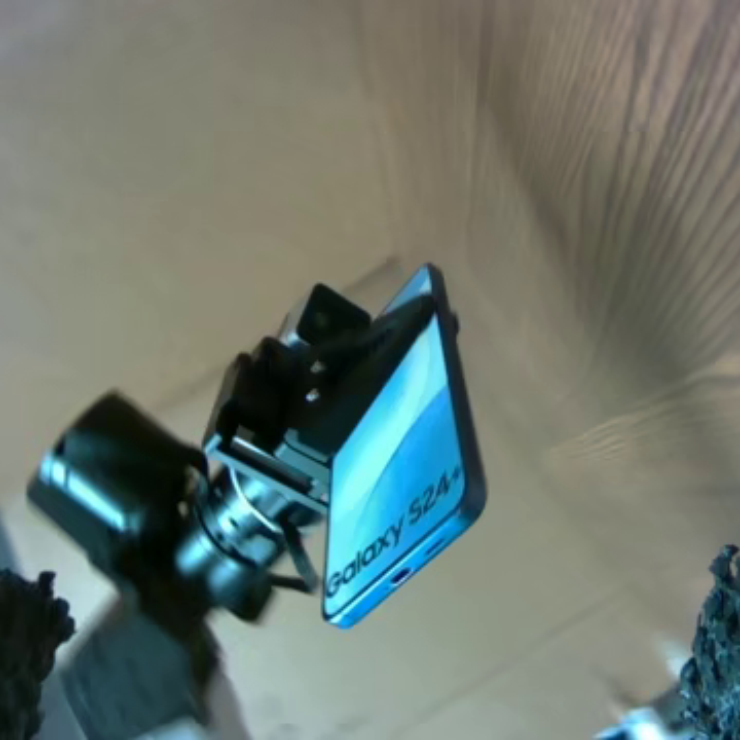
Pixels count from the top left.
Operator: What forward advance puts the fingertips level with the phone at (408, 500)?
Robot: Around 0.101 metres forward.
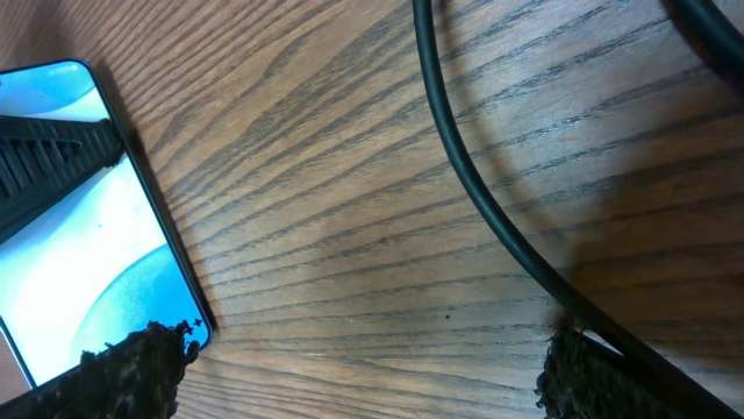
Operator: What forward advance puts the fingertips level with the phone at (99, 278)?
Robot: Around 0.088 metres forward.
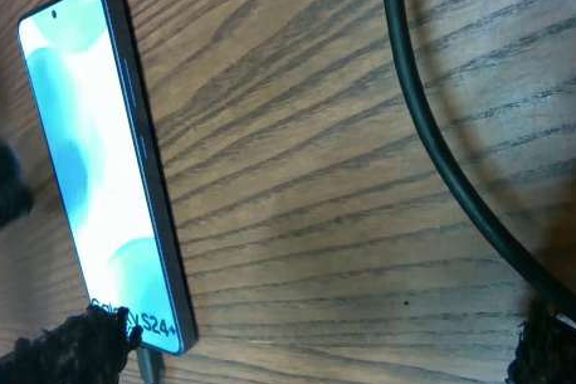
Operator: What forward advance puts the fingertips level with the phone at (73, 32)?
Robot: Around 0.105 metres forward.
